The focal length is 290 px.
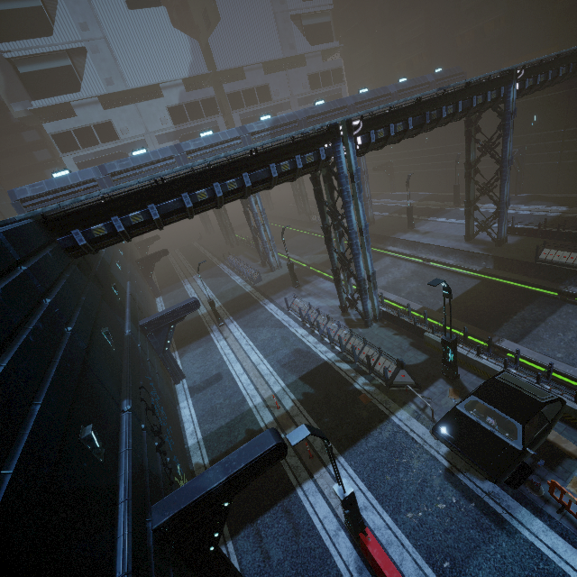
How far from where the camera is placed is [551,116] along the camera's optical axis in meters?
27.1

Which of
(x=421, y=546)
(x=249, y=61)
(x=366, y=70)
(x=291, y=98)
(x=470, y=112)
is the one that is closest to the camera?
(x=421, y=546)

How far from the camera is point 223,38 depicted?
4419 centimetres

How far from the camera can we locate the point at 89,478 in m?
5.86

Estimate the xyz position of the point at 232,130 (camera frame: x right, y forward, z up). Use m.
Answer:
(-4.96, 25.38, 13.92)

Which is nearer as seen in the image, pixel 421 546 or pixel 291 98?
pixel 421 546

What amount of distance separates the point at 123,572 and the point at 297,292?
70.2ft

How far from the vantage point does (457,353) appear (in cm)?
1425

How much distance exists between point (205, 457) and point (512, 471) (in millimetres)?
12124

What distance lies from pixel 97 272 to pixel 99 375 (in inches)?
266

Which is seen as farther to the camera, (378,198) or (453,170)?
(378,198)

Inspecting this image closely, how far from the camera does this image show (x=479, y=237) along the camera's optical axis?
25.5 meters

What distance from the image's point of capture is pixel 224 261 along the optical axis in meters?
39.2

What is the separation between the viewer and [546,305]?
701 inches

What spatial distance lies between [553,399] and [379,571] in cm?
772

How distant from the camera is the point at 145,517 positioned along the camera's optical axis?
22.3ft

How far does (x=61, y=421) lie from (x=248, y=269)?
27.4 meters

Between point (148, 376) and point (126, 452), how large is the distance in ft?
19.8

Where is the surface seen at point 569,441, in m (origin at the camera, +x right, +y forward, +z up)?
(10.02, 10.30, -5.45)

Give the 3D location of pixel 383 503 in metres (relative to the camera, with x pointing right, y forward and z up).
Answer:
(3.36, 10.19, -7.59)

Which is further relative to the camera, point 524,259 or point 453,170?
point 453,170

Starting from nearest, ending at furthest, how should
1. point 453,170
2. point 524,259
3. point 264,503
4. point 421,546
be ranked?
point 421,546
point 264,503
point 524,259
point 453,170

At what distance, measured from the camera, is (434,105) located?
52.0 ft
